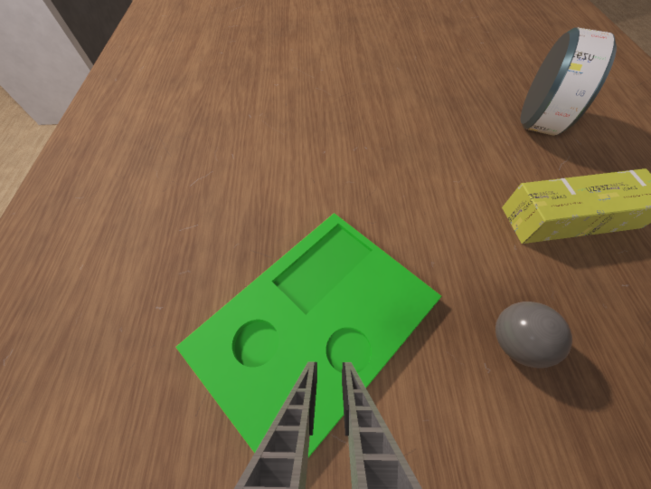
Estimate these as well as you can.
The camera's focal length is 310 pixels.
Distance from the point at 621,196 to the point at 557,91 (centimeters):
10
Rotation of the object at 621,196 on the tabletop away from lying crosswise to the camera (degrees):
8
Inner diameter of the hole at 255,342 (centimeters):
3
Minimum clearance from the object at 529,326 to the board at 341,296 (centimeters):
4
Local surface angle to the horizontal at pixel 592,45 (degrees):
18
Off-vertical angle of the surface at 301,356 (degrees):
90
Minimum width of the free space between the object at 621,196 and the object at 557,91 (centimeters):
6
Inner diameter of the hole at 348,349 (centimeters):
3
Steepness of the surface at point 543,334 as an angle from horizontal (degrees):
22
